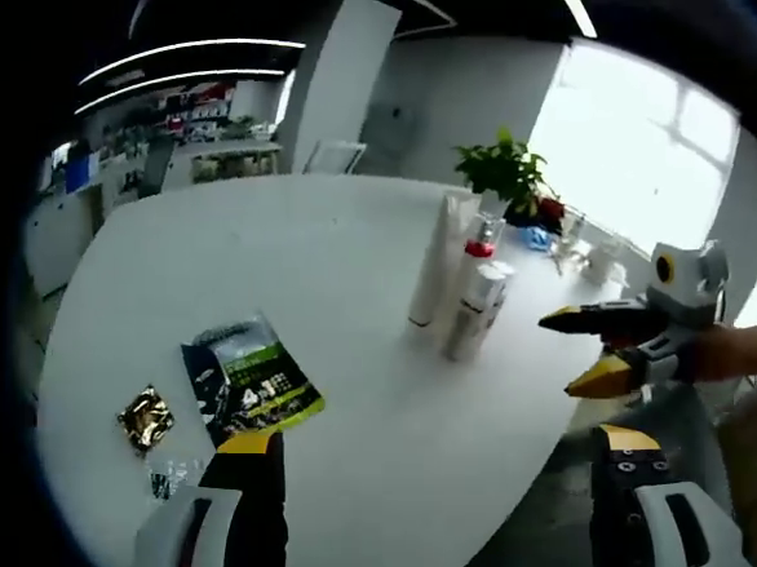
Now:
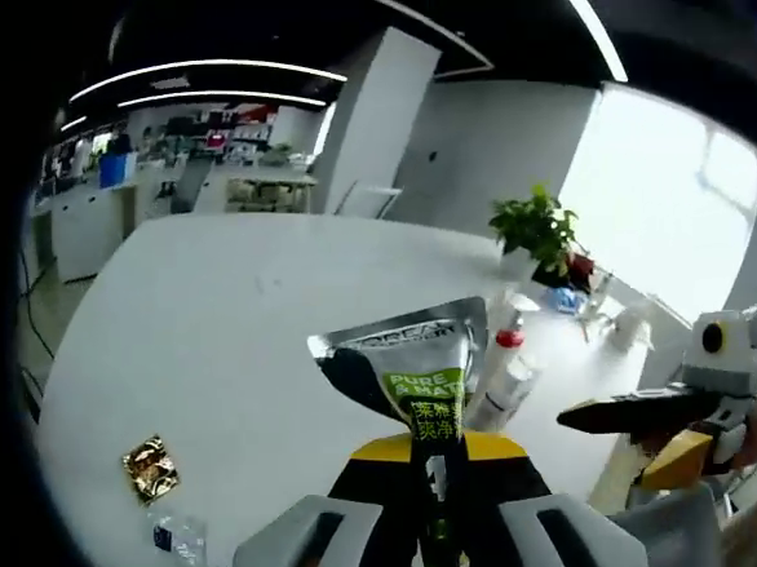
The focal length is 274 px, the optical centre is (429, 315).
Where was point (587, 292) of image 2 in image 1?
[559, 234]
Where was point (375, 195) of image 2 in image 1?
[341, 151]
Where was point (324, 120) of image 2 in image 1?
[284, 89]
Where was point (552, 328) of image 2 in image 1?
[524, 262]
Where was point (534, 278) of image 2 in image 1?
[504, 218]
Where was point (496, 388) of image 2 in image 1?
[470, 294]
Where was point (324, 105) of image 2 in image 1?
[283, 73]
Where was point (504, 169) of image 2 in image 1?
[470, 122]
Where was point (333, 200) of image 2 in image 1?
[299, 165]
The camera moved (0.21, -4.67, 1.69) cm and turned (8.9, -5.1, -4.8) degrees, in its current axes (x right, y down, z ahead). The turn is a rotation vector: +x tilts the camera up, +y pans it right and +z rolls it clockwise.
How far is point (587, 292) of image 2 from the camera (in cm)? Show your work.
Same point in image 1: (559, 234)
Lens distortion: too large to triangulate
Depth ≈ 130.6 cm
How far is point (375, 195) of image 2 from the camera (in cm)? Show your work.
Same point in image 1: (341, 151)
Lens distortion: too large to triangulate
Depth ≈ 121.3 cm
